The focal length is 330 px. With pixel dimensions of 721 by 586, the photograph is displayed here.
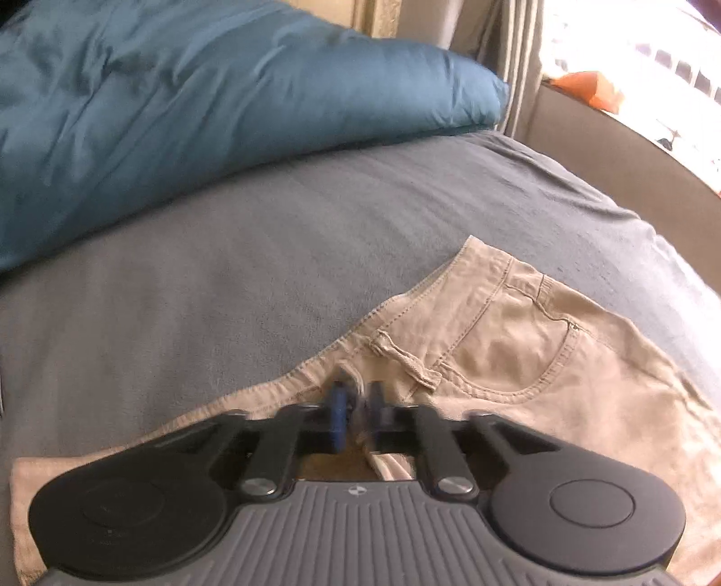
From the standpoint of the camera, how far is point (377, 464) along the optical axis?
0.379 feet

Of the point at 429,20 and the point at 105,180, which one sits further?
the point at 429,20

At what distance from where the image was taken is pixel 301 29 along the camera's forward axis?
0.330 metres

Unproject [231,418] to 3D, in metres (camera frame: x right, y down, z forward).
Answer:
(-0.034, 0.031, 0.082)

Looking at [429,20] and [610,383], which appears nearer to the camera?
[610,383]

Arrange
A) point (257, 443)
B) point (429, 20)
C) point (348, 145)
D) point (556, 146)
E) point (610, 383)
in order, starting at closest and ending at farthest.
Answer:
point (257, 443), point (610, 383), point (348, 145), point (429, 20), point (556, 146)

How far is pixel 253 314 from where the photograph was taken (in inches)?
7.56

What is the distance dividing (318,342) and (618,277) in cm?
31.4

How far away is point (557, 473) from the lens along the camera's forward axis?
52 mm

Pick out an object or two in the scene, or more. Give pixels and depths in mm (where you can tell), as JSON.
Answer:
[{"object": "bed frame rail", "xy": [631, 149]}, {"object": "grey bedsheet", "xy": [225, 253], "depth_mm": 226}, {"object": "teal duvet", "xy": [180, 104], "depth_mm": 226}]

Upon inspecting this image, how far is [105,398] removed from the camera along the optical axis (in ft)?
0.455

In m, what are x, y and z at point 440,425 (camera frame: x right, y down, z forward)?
(0.022, 0.033, 0.083)

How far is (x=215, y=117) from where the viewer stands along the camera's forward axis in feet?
0.800

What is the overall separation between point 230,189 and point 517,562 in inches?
12.82

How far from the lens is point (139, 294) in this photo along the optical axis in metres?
0.190

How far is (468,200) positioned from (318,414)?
0.298 m

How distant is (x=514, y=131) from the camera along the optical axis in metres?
1.027

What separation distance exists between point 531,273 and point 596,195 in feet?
1.159
